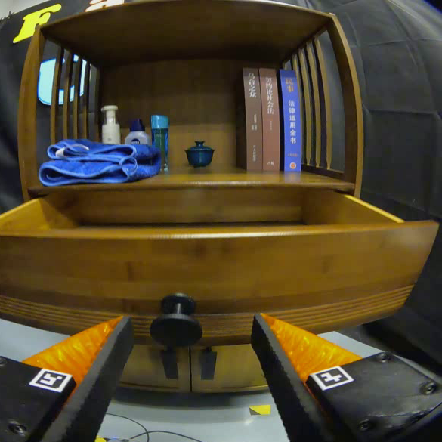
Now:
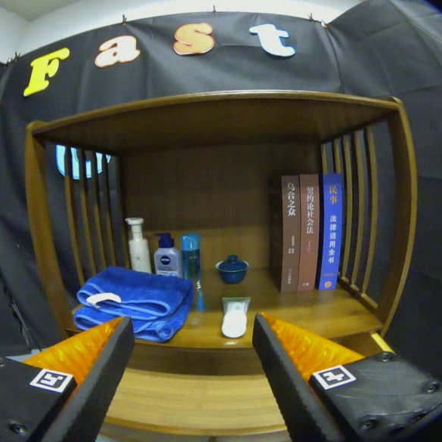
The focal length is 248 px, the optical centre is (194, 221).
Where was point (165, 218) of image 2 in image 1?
[137, 118]
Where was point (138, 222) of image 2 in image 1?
[112, 108]
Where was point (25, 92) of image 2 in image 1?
[14, 40]
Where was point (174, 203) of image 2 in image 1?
[146, 105]
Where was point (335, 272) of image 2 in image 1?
[298, 154]
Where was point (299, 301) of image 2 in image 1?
[265, 172]
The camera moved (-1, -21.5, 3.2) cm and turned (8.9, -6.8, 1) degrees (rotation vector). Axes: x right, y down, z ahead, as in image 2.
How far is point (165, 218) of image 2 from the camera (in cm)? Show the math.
Match in image 1: (137, 118)
Lens distortion: too large to triangulate
Depth ≈ 64.5 cm
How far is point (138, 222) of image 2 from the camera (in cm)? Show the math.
Match in image 1: (112, 108)
Lens distortion: too large to triangulate
Depth ≈ 51.9 cm
